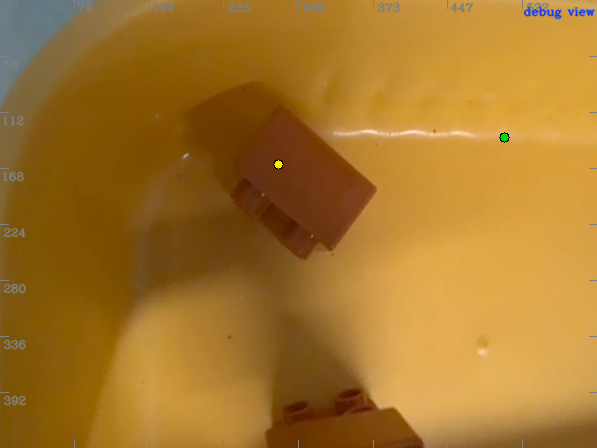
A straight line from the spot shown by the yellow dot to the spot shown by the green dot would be 8.1 cm long.
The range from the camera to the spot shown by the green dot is 15.8 cm.
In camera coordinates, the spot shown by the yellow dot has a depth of 12.4 cm.
